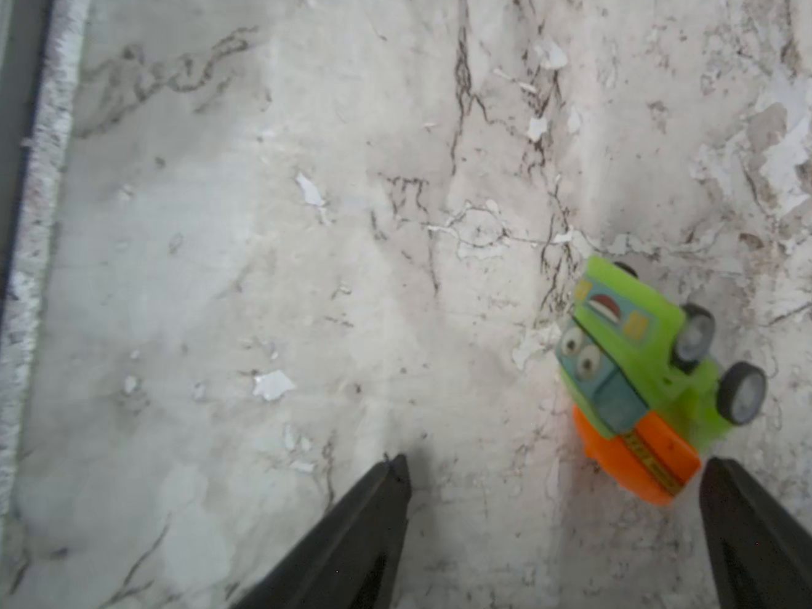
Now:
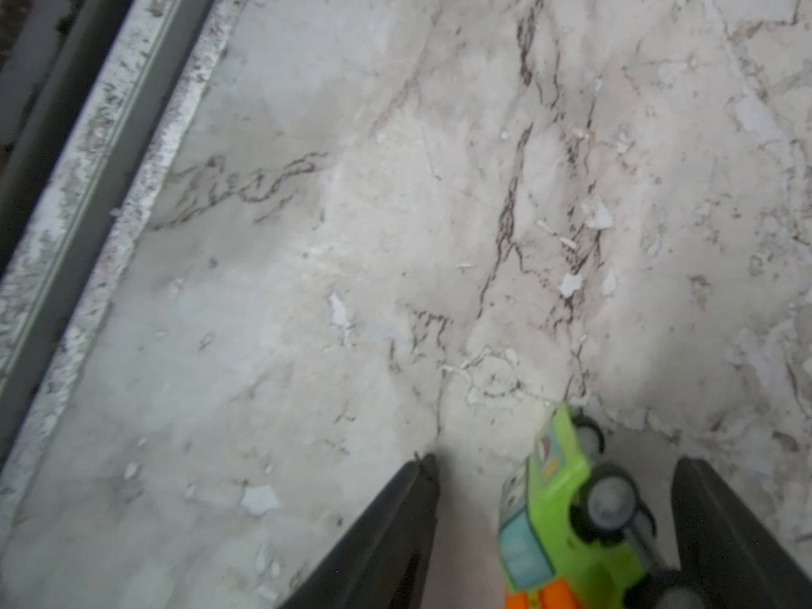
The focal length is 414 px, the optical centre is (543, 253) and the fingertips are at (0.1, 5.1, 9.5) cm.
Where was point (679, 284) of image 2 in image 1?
[639, 113]
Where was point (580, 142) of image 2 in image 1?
out of view
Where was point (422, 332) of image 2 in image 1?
[399, 198]
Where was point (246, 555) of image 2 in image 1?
[273, 438]
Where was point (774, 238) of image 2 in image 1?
[719, 55]
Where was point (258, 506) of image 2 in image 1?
[273, 391]
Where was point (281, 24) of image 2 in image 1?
out of view
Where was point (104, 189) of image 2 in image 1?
[5, 118]
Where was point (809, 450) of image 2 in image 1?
[772, 244]
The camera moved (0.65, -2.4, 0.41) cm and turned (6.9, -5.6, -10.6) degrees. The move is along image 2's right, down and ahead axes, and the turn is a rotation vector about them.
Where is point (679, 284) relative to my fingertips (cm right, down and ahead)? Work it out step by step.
Match in image 1: (639, 113)
Lens distortion: small, but non-square pixels can throw off triangulation
Estimated depth ~ 11.0 cm
Right of the camera = (x - centre x) * depth / focal length = (679 - 543) * 11.0 / 414 = 3.6 cm
Down from the camera = (y - centre y) * depth / focal length = (284 - 253) * 11.0 / 414 = 0.8 cm
Offset = (right, down, depth) - fingertips = (3.6, 0.8, 11.0) - (0.1, 5.1, 9.5) = (3.5, -4.3, 1.5) cm
Between the fingers? no
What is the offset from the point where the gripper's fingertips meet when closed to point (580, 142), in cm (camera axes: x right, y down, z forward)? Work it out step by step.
Match in image 1: out of view, so can't triangulate
Estimated depth ~ 11.0 cm
Right of the camera ~ 1.0 cm
Down from the camera ~ -2.7 cm
Offset = (right, down, depth) - fingertips = (1.0, -2.7, 11.0) - (0.1, 5.1, 9.5) = (0.9, -7.8, 1.5) cm
Between the fingers? no
